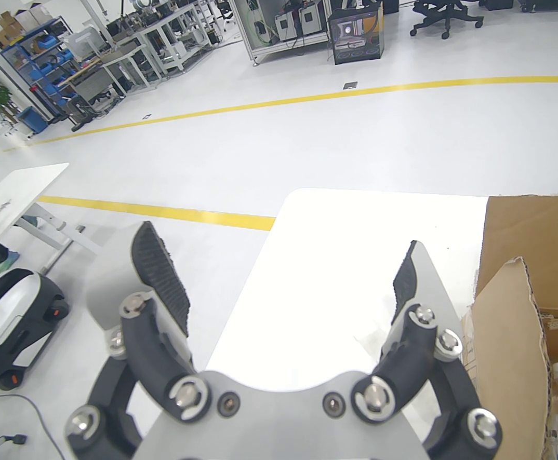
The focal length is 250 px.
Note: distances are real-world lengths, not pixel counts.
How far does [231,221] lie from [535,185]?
5.368 ft

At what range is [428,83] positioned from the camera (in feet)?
6.047

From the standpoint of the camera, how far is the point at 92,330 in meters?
1.384

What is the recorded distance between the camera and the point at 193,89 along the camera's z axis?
131.64 inches

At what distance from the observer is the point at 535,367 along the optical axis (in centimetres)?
14.0

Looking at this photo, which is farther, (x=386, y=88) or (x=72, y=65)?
(x=72, y=65)

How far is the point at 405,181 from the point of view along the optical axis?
1.364 meters

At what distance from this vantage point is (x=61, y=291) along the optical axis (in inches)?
60.89

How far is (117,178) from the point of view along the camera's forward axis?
2.444 m

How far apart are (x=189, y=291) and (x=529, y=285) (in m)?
1.407

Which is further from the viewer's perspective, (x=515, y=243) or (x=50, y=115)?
(x=50, y=115)

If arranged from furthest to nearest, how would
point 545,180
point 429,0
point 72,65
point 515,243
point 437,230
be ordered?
point 72,65, point 429,0, point 545,180, point 437,230, point 515,243

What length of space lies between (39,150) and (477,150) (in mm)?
5950

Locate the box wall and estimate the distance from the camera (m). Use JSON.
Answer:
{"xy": [501, 305], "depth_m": 0.196}

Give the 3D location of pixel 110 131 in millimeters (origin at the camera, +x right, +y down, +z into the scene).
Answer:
(-2351, -1378, 3401)

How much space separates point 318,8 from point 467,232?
3168 mm

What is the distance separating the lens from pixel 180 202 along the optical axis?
6.150ft

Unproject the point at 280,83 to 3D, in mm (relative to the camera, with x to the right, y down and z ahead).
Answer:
(13, -1565, 2612)
